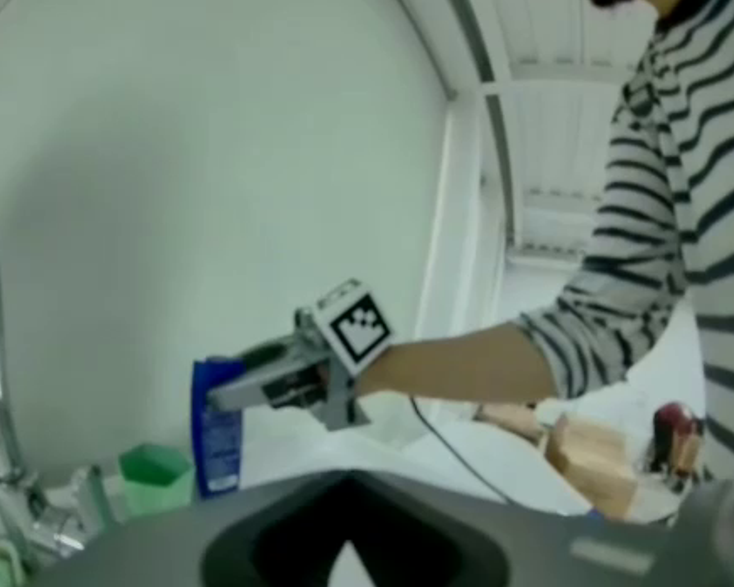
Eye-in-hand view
In this picture, how far from the camera is the spot at x=517, y=213? Roughly is fine. 274 cm, roughly.
Let me know the depth of the bottle at x=218, y=427. Roughly is fine. 20 cm, roughly.
Tell me the depth offset from the spot at x=274, y=447 to the spot at x=331, y=269. Roughly is fine. Just about 34 cm.
Need depth of the spot at x=301, y=253 from the camera. Roughly is fine. Around 58 cm.
What's the straight distance from the bottle at x=218, y=427 over to the spot at x=274, y=447? Roughly is fine. About 17 cm.
